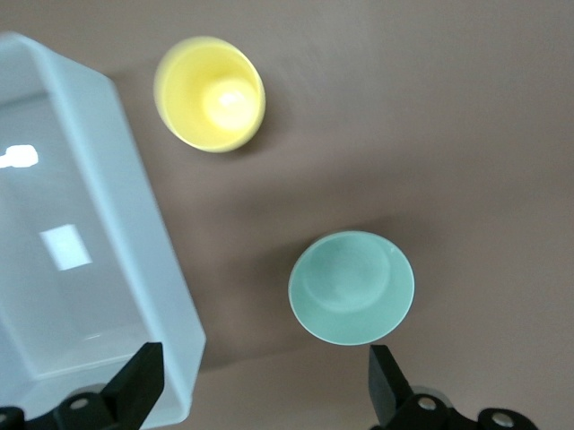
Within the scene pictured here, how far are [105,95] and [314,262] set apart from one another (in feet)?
0.84

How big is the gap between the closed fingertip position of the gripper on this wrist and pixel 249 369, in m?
0.28

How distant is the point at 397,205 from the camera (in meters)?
0.35

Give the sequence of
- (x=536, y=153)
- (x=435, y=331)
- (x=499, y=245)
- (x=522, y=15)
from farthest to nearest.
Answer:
(x=435, y=331) > (x=499, y=245) > (x=536, y=153) > (x=522, y=15)

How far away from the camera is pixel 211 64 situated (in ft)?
0.92

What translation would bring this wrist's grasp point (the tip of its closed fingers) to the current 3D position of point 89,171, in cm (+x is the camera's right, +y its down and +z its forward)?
(-13.7, -9.7, 9.0)

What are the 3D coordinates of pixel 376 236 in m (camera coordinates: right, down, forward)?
(0.087, 0.017, 0.350)

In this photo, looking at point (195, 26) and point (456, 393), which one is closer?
point (195, 26)

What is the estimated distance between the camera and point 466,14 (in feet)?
1.01

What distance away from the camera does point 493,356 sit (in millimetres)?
403

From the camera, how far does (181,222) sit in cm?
36.3

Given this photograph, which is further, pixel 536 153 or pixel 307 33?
pixel 536 153

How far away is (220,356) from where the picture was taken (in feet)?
1.34

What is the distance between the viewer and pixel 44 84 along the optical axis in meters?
0.30

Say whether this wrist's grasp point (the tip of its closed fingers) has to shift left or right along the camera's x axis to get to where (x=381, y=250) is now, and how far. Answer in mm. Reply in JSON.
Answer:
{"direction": "right", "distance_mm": 108}

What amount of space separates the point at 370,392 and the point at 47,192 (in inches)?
14.43

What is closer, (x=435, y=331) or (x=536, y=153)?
(x=536, y=153)

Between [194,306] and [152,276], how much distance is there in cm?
9.5

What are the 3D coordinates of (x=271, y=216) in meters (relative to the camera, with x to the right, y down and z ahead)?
(-0.019, -0.003, 0.360)

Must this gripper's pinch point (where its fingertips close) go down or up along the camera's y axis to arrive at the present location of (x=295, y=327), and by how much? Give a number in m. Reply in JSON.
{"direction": "down", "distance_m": 0.062}

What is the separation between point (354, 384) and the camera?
41.6cm

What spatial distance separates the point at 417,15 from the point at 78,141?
301mm

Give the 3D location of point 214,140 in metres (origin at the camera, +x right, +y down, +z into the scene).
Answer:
(-0.069, -0.072, 0.319)

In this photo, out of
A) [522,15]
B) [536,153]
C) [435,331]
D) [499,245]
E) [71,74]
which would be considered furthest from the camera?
[435,331]

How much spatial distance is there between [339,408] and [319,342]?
9.8 cm

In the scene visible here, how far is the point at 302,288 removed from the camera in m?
0.38

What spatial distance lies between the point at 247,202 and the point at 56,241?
21.2 centimetres
